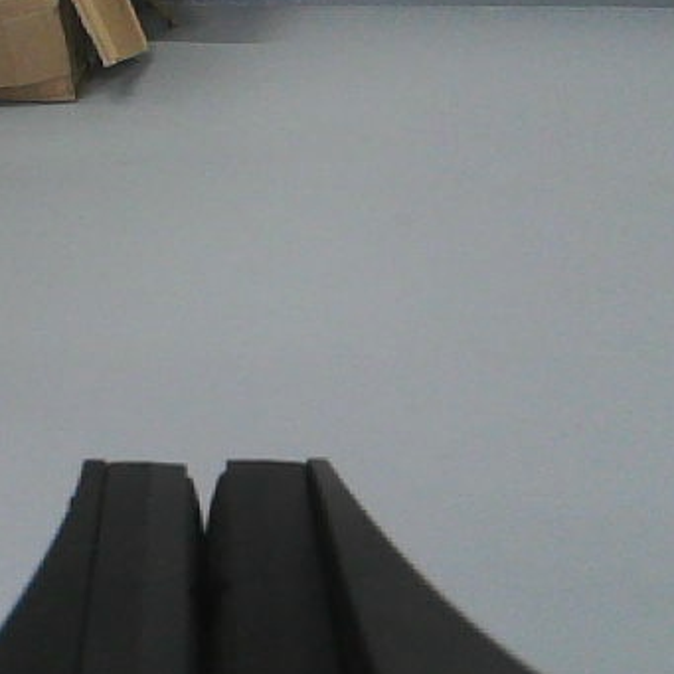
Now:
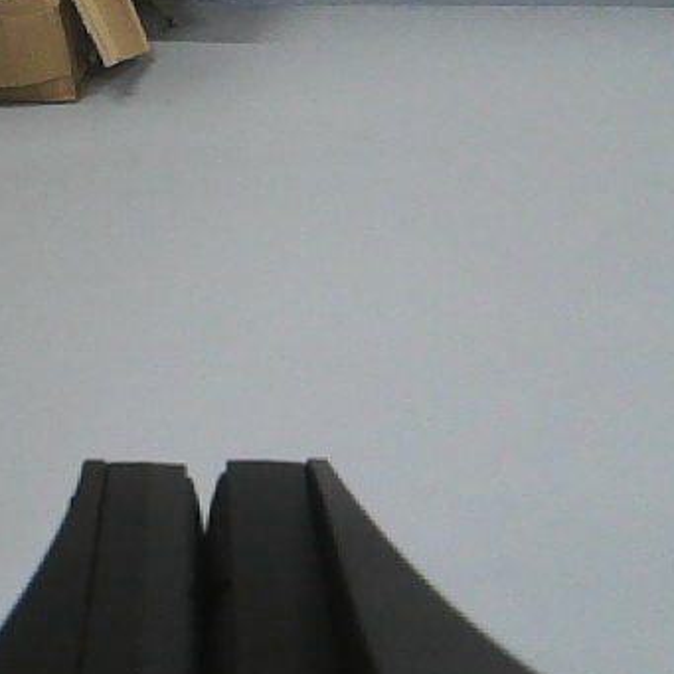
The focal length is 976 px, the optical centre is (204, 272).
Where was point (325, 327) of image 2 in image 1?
[324, 325]
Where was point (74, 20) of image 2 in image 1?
[72, 20]
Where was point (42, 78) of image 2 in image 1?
[41, 77]
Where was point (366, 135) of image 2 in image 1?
[365, 135]
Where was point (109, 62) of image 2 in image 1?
[108, 62]
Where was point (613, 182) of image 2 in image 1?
[612, 182]
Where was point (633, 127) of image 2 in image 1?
[631, 127]
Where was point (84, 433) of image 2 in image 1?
[83, 434]
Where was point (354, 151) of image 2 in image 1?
[353, 150]
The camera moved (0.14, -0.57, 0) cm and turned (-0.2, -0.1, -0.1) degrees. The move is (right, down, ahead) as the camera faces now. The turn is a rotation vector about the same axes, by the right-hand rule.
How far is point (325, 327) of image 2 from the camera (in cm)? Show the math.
Match in image 1: (324, 325)
Lens distortion: small
With the camera's turn undone = (324, 325) rotated by (0.2, 0.1, 0.1) degrees = (326, 322)
Disparity in y = 322 - 327 = -5 px, too small to triangulate
Depth ≈ 153.2 cm
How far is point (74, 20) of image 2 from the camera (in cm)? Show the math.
Match in image 1: (72, 20)
Lens distortion: small
With the camera's turn undone = (72, 20) rotated by (0.2, 0.1, 0.1) degrees = (74, 16)
Disparity in y = 16 - 20 = -4 px, too small to triangulate
Depth ≈ 209.6 cm
